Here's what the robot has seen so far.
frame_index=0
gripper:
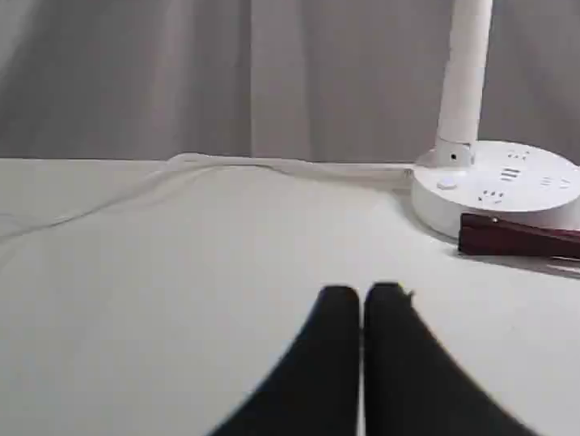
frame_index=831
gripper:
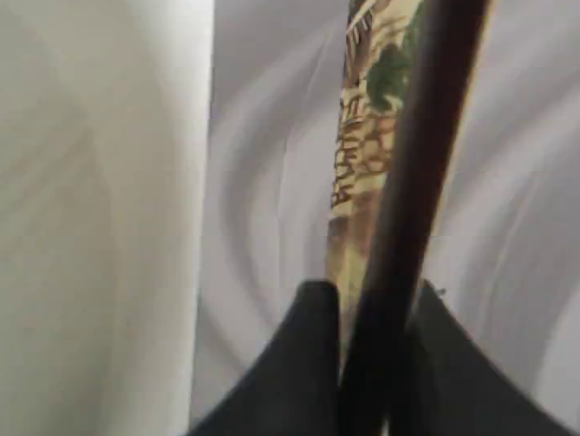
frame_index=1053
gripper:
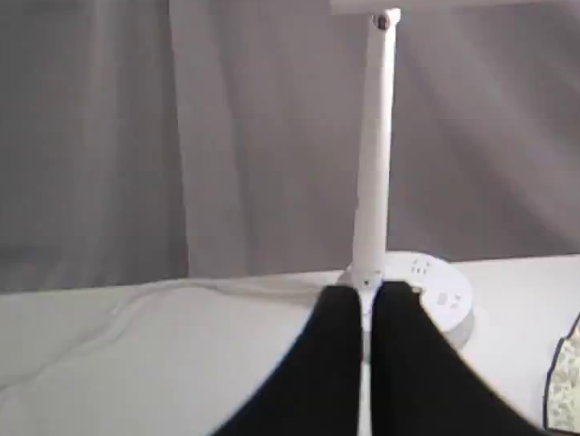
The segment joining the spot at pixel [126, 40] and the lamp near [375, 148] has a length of 3.1ft.
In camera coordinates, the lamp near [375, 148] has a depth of 2.1ft.
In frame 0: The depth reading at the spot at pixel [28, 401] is 1.4ft.
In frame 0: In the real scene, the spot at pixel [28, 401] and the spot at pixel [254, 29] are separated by 3.5ft, point to point.
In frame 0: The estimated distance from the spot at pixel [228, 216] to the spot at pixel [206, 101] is 2.8ft.
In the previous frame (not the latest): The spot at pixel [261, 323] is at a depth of 6.0ft.
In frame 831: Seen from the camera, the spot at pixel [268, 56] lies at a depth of 4.5ft.
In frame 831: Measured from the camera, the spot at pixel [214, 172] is 5.1ft away.
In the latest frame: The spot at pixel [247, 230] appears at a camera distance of 5.4ft.
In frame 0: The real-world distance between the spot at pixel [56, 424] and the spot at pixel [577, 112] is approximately 4.3ft.
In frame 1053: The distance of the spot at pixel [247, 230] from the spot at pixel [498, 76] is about 2.2ft.
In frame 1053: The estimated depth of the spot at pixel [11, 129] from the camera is 5.0ft.
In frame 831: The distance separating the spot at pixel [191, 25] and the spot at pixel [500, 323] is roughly 4.5ft.
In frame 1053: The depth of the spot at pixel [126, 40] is 4.8ft.
